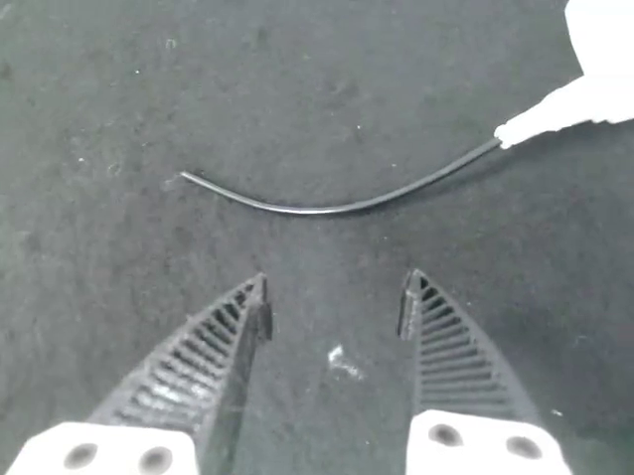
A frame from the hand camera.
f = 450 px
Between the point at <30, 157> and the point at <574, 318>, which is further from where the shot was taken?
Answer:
point at <30, 157>
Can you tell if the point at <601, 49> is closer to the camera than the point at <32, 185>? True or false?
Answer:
true
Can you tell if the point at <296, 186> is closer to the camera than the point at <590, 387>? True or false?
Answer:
false
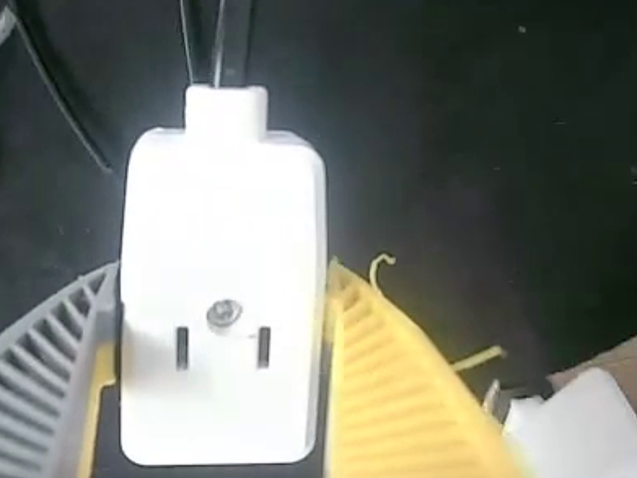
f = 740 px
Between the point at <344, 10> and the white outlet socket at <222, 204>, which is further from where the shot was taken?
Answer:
point at <344, 10>
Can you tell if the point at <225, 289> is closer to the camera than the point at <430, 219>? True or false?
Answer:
true
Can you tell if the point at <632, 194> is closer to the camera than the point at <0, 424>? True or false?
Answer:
false
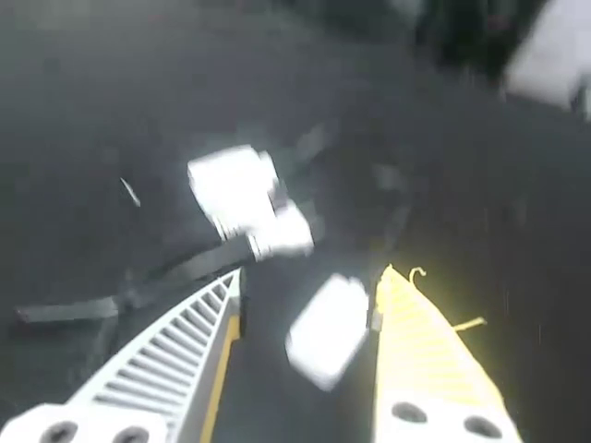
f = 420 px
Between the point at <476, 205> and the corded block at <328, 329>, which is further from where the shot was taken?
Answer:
point at <476, 205>
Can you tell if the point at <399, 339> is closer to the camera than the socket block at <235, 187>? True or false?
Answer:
true
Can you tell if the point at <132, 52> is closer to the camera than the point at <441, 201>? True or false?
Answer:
false
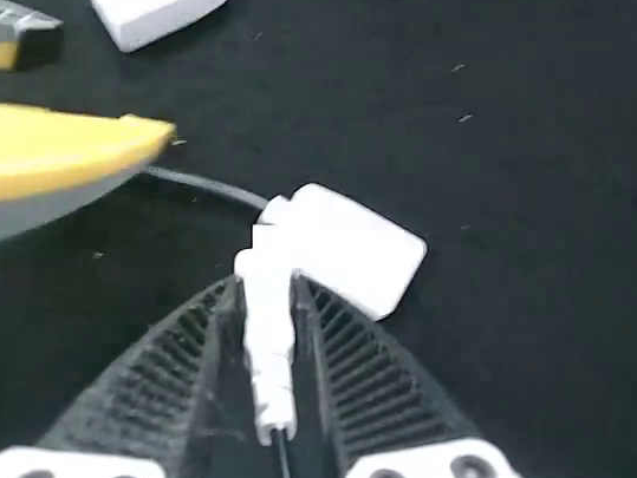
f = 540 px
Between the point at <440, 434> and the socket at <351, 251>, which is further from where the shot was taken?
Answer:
socket at <351, 251>
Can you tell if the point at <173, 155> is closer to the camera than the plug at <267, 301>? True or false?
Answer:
false
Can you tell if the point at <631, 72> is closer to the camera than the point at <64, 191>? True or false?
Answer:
false
